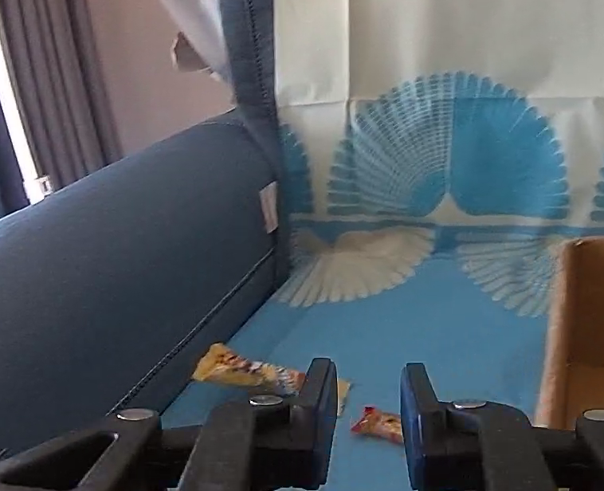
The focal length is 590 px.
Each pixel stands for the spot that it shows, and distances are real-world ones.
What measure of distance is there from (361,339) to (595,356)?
21.4 centimetres

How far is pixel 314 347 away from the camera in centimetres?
53.2

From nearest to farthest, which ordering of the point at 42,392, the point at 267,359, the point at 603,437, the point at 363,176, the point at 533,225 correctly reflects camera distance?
1. the point at 603,437
2. the point at 42,392
3. the point at 267,359
4. the point at 533,225
5. the point at 363,176

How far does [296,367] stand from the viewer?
1.646 ft

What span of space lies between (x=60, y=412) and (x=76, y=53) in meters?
0.811

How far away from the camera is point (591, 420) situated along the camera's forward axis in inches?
3.37

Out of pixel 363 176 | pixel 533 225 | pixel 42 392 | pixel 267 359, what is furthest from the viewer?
pixel 363 176

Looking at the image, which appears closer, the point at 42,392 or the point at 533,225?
the point at 42,392

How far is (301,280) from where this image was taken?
0.651m

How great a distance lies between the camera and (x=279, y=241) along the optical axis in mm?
688

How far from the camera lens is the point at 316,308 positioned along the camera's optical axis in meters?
0.592

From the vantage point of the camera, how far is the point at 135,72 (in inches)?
40.17

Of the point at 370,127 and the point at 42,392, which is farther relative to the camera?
the point at 370,127

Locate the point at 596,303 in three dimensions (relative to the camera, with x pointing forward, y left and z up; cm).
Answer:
(36.0, -19.4, -3.9)

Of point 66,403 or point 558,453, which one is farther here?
point 66,403

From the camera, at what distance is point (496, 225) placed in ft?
2.009

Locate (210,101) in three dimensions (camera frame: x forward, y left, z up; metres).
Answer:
(0.972, 0.155, 0.239)

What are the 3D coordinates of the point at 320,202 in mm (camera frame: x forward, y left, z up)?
(692, -21, 50)

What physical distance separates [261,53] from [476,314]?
0.396 m

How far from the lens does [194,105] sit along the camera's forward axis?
0.989m

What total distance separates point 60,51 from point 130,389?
736mm

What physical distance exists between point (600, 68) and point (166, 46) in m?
0.711

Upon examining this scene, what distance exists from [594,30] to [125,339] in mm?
532
